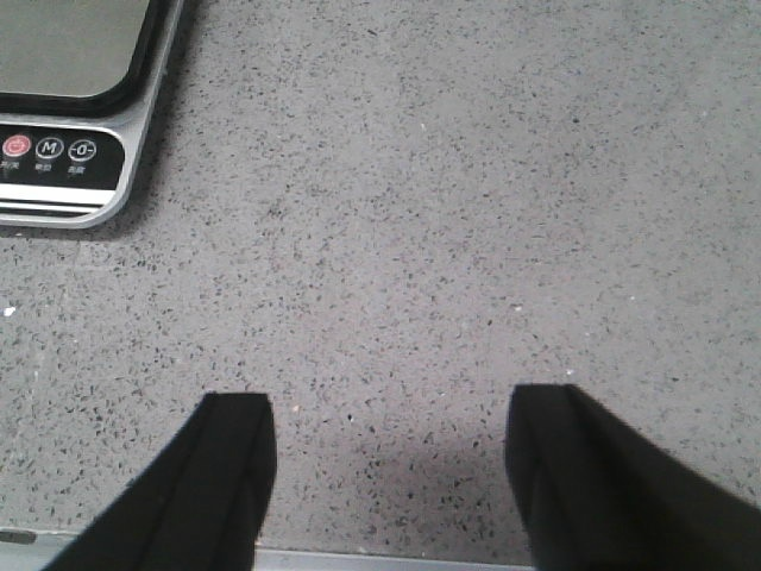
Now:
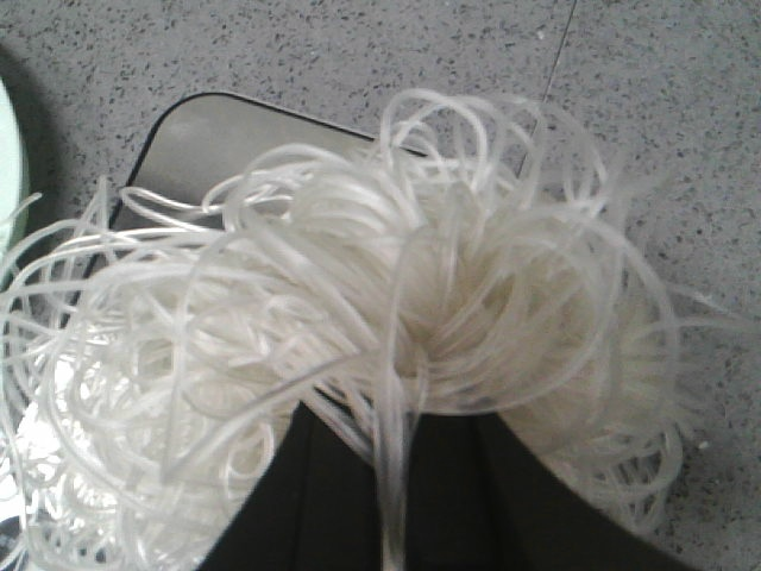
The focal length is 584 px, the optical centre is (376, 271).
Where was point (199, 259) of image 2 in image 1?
out of view
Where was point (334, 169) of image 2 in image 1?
out of view
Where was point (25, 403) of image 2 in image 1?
out of view
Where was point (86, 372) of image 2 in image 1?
out of view
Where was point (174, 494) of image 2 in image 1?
out of view
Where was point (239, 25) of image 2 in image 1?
out of view
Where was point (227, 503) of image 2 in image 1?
out of view
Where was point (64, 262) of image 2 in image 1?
out of view
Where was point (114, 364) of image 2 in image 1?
out of view
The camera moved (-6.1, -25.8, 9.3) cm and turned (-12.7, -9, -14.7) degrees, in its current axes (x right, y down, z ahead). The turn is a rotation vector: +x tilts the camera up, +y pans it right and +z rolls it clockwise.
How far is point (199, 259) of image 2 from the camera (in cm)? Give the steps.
Same point in image 1: out of view, so can't triangulate
Depth ≈ 12.7 cm
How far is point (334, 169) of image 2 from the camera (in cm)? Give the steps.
Same point in image 1: out of view, so can't triangulate
Depth ≈ 12.7 cm
